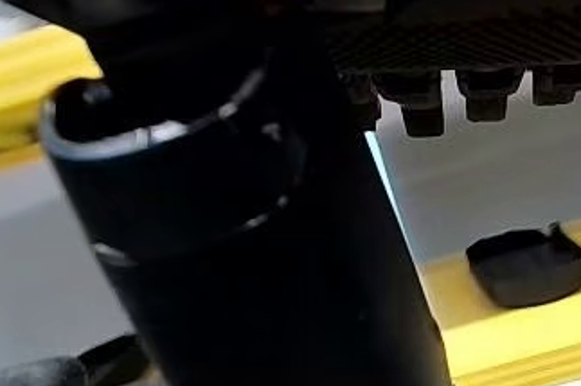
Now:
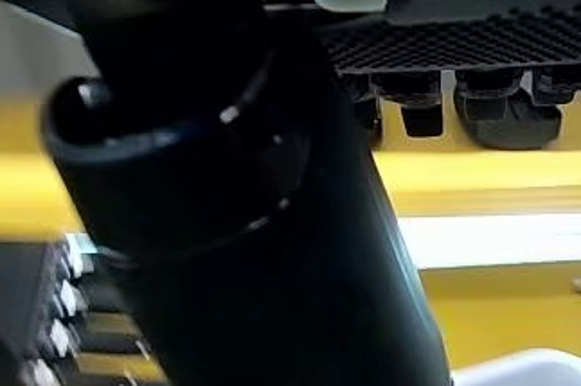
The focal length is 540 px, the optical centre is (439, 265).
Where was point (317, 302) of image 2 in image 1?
on the gripper
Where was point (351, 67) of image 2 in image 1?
on the gripper
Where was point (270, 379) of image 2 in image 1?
on the gripper
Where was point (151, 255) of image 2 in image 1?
on the gripper
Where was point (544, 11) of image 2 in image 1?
on the gripper
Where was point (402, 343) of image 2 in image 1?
on the gripper
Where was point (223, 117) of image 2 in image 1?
on the gripper
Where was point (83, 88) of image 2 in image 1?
on the gripper
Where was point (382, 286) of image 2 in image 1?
on the gripper
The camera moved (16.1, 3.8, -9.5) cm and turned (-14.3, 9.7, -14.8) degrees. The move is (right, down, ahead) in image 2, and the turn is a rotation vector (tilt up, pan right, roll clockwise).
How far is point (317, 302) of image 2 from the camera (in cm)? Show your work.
In image 1: it moves with the camera, so can't triangulate
Estimated depth: about 6.2 cm
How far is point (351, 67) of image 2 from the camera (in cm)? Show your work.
In image 1: it moves with the camera, so can't triangulate
Estimated depth: about 7.7 cm
